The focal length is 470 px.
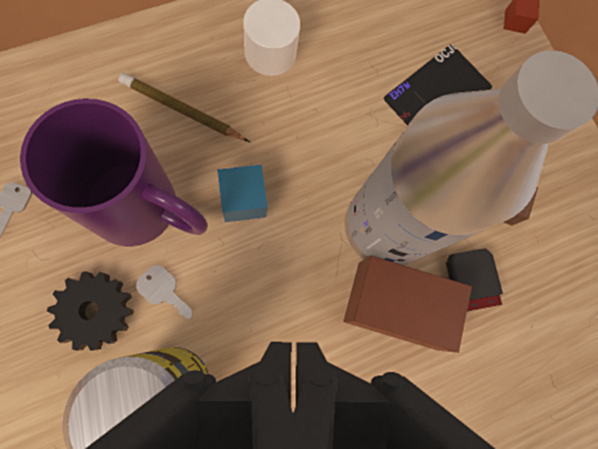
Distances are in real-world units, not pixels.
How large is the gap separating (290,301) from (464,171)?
0.192 metres

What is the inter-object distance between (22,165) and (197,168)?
0.449 ft

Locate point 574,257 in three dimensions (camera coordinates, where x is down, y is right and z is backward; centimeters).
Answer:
(2.7, 22.5, -38.7)

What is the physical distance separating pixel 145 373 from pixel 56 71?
0.283m

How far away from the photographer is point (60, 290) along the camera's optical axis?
1.129 ft

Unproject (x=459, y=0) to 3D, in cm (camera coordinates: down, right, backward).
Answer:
(-20.4, 14.7, -43.1)

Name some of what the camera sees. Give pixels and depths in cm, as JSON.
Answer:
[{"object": "can", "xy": [120, 391], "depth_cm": 20.9}, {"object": "cube", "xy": [242, 193], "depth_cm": 33.9}, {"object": "gear", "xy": [77, 304], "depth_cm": 33.0}, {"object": "bottle", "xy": [468, 160], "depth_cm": 19.8}, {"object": "mug", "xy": [97, 168], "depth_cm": 34.9}, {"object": "block", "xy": [408, 304], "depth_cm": 32.5}]

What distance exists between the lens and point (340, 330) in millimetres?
357

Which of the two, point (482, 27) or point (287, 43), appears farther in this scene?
point (482, 27)

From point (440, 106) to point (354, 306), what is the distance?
162 mm

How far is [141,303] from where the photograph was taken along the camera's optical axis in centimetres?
34.7

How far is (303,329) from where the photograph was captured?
35.4 cm

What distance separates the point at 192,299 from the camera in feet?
1.153

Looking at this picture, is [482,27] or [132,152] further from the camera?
[482,27]

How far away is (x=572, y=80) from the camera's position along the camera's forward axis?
0.545 feet

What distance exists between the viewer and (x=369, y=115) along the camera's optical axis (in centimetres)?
39.8

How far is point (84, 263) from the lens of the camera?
35.0 centimetres

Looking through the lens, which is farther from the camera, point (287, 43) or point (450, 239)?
point (287, 43)
